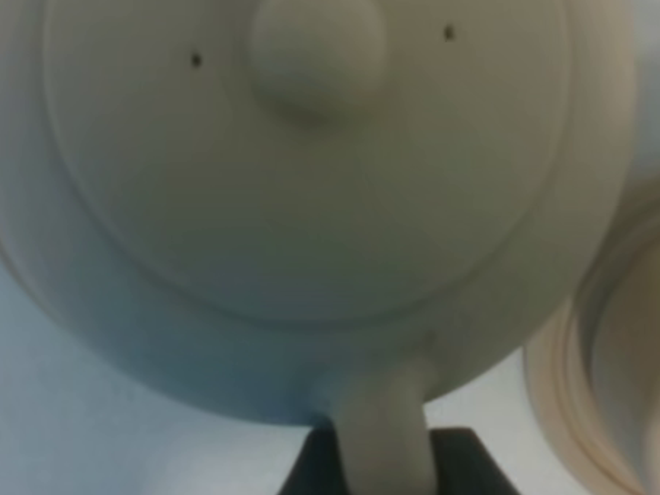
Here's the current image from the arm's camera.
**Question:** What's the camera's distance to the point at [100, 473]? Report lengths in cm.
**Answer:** Estimated at 17.1cm.

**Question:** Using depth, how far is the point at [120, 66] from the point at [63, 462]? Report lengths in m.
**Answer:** Estimated: 0.084m.

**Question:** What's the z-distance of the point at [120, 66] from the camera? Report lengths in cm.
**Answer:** Looks like 12.2cm.

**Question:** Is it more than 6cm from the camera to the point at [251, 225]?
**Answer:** yep

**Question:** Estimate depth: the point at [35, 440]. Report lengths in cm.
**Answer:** Roughly 17.0cm.

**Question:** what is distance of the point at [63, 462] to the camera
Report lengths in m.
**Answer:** About 0.171m from the camera.

